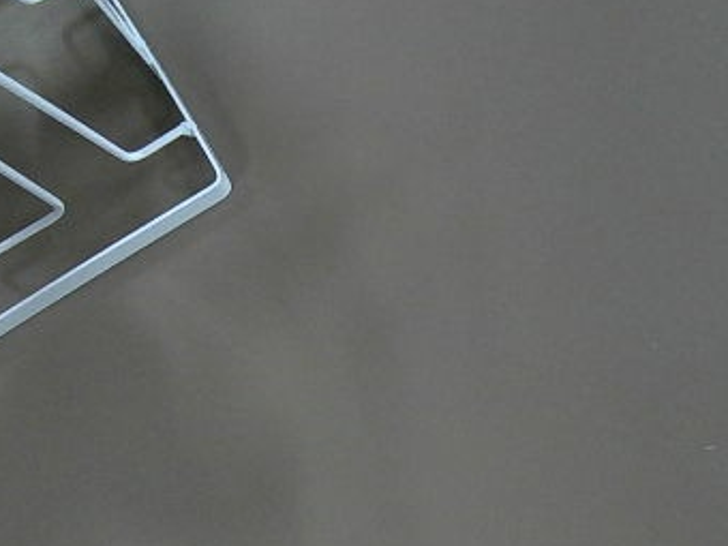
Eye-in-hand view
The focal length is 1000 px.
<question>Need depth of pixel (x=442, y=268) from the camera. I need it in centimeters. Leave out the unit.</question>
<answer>38.0</answer>
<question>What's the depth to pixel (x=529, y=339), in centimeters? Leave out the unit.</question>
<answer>37.0</answer>
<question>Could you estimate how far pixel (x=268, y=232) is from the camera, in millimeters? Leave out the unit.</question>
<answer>392</answer>
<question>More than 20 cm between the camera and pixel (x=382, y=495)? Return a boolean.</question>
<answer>true</answer>
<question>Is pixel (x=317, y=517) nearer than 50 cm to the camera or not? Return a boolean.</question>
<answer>true</answer>
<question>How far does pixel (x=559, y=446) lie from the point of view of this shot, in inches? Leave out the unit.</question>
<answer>14.2</answer>
